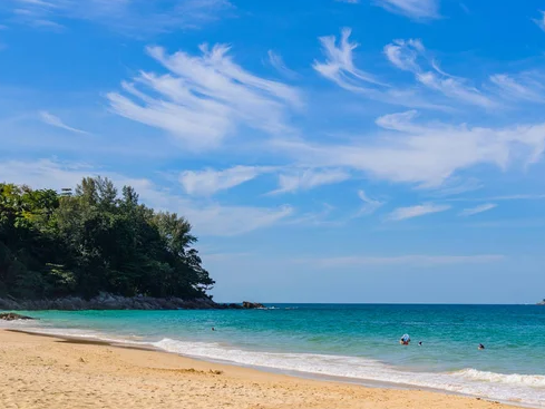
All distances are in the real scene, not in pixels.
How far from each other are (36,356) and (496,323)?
6074 centimetres

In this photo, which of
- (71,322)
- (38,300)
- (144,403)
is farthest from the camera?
(38,300)

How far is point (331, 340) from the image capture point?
33174mm

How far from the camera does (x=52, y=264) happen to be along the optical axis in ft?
256

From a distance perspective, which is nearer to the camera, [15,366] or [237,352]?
[15,366]

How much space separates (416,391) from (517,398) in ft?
8.86

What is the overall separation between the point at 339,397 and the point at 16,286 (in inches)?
2695

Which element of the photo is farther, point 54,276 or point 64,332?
point 54,276

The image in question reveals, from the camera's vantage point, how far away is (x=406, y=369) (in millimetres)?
20989

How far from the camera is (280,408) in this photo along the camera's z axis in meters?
11.6

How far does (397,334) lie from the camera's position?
42078 mm

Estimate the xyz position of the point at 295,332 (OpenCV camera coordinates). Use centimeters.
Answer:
(175, 963, 4129)

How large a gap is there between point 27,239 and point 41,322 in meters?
36.4

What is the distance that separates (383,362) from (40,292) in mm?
63538

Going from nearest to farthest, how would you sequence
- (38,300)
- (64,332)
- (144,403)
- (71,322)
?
(144,403) → (64,332) → (71,322) → (38,300)

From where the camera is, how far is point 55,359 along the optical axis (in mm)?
18438

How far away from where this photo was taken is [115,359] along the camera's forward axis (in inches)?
789

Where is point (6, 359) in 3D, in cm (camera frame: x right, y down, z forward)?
(-848, 493, 1719)

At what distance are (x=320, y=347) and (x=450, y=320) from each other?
5378 cm

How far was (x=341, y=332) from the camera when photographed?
4209 centimetres

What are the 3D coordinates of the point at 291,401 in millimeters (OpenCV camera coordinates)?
(431, 4510, 12542)

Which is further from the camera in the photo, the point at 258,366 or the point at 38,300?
the point at 38,300

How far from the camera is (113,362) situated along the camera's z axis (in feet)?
61.7
